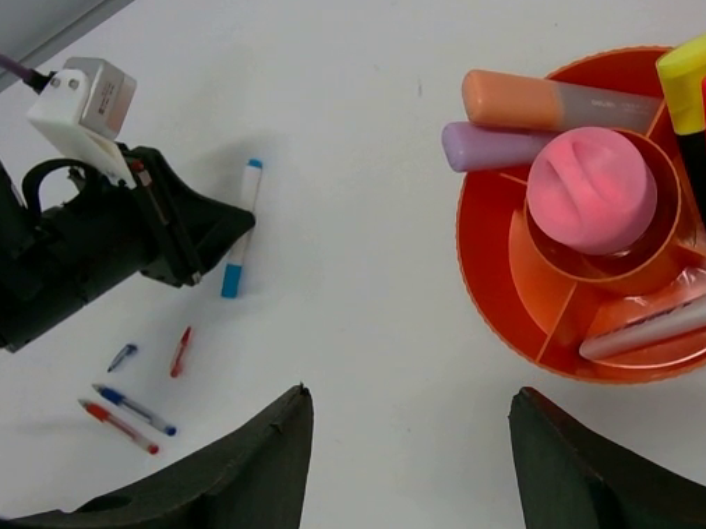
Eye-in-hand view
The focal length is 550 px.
**Question:** If you push the orange bowl at (489,291) toward the centre of the photo, on which side of it are you, left or right?
1. right
2. left
**Answer:** 1. right

**Question:** If the short red pen at (179,351) and the purple pen at (691,316) were packed in a box in reverse order from how the photo shows them, which side would the purple pen at (691,316) be on, right or left?
1. right
2. left
**Answer:** 2. left

**Question:** Which direction, right or left, is a sideways-moving arm going if it passes over the purple pen at (691,316) before the short red pen at (179,351)?
1. left
2. right
**Answer:** 1. left

**Question:** After a pan to centre the orange bowl at (489,291) that goes twice as far as needed, on which side of centre does the orange bowl at (489,291) end up, right or left?
1. right
2. left
**Answer:** 2. left

